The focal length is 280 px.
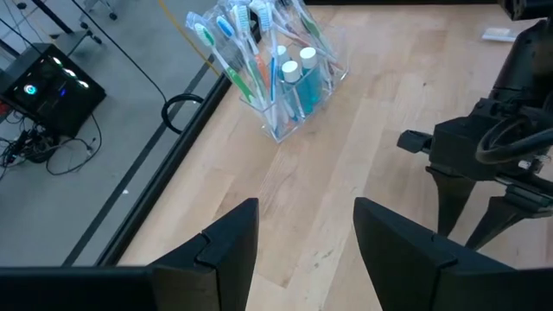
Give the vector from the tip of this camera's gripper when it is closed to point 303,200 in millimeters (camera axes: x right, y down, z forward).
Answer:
(24, 39, 273)

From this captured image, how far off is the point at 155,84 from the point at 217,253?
2.35 m

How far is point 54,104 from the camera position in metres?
1.99

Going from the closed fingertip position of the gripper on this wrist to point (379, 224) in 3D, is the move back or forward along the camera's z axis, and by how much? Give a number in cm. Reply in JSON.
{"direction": "back", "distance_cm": 2.6}

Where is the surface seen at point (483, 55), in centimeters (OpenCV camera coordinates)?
(30.8, -15.4, 41.6)

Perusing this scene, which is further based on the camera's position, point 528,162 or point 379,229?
point 528,162

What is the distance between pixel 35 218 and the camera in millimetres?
1760

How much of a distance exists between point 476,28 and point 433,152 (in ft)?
1.14

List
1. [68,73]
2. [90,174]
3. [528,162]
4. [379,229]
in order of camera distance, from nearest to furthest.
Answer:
[379,229] < [528,162] < [90,174] < [68,73]

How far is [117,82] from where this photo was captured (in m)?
2.31

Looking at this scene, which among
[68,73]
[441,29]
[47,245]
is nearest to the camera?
[441,29]

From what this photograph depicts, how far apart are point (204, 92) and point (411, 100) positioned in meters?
1.69

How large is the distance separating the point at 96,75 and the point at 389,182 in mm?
2858

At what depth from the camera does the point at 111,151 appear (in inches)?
73.90

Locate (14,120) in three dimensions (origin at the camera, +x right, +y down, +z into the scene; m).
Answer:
(-1.955, -0.280, 2.048)

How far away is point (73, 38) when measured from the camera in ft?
8.81

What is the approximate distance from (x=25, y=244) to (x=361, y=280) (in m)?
2.15

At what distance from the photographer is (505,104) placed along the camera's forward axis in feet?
0.75

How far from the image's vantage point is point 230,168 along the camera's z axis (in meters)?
0.45

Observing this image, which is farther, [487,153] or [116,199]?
[116,199]

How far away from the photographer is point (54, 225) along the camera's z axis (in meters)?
1.69

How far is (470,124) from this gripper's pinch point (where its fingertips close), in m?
0.19

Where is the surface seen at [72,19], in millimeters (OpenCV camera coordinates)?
(-2169, -1460, 2908)

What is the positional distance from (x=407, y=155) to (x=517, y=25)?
0.28 meters

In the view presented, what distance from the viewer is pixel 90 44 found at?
2.82 m

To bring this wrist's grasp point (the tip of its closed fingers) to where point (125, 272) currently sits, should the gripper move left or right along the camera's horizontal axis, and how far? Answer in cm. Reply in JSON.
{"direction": "left", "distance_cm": 3.0}
